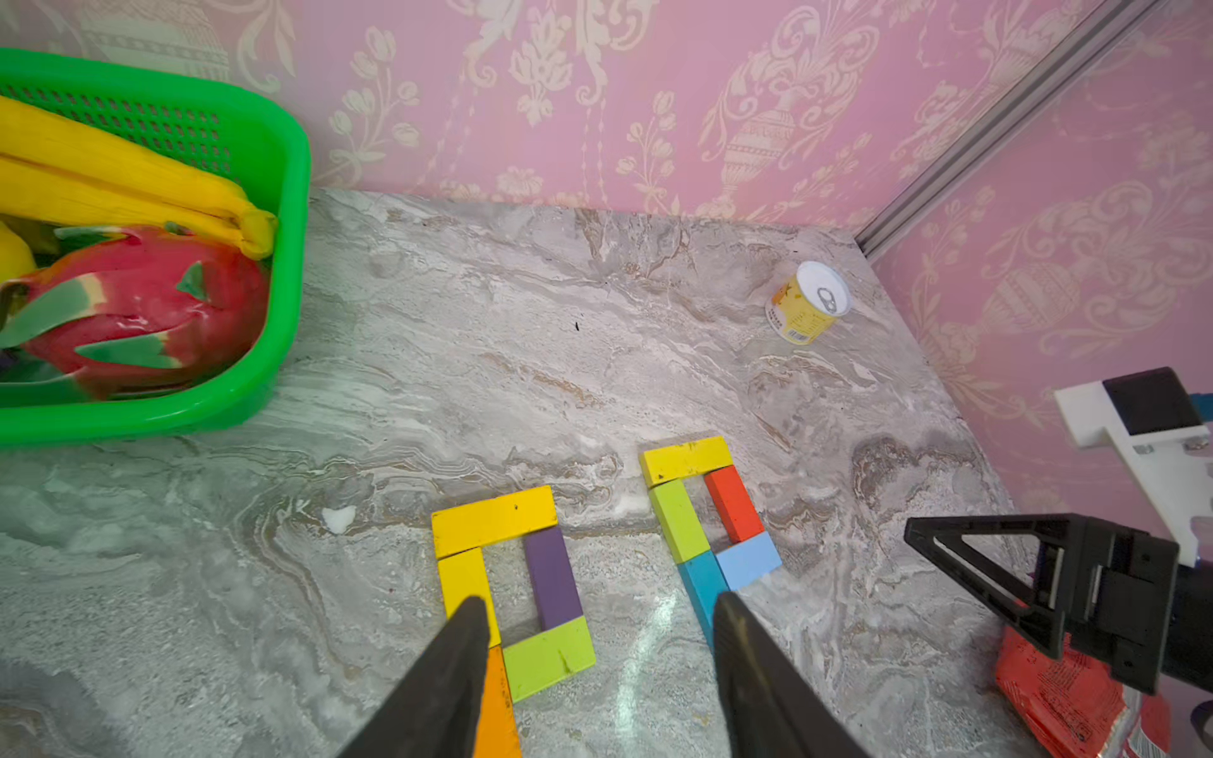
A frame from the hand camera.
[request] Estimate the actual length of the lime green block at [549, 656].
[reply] I'd guess 5.9 centimeters.
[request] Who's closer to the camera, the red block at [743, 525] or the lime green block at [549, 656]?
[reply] That would be the lime green block.
